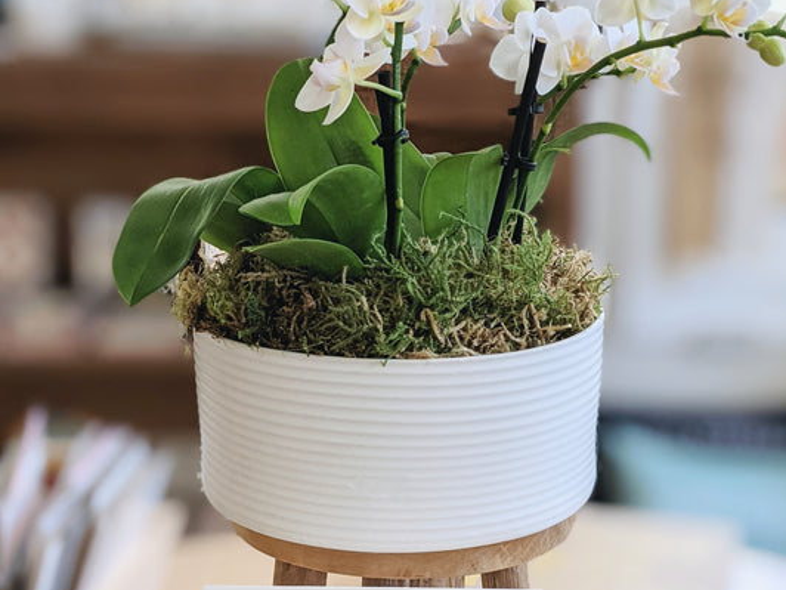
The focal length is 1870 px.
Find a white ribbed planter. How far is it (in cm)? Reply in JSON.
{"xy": [398, 442], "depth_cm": 78.3}
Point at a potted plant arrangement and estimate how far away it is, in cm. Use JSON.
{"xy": [404, 246], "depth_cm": 81.4}
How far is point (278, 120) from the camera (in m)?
0.825
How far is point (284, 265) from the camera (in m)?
0.828
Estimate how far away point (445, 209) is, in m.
0.835
